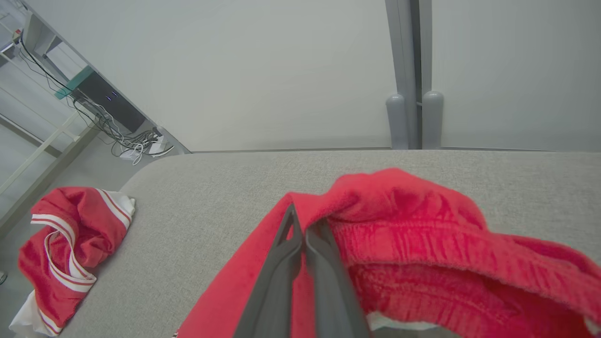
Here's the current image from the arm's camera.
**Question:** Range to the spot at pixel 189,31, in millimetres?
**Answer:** 541

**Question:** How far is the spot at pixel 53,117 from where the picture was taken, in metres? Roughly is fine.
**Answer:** 1.92

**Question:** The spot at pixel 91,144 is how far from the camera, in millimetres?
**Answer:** 2185

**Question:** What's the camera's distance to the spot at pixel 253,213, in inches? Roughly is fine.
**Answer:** 11

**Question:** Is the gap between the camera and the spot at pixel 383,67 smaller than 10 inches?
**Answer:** no

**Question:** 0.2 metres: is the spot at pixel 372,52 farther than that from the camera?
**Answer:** yes

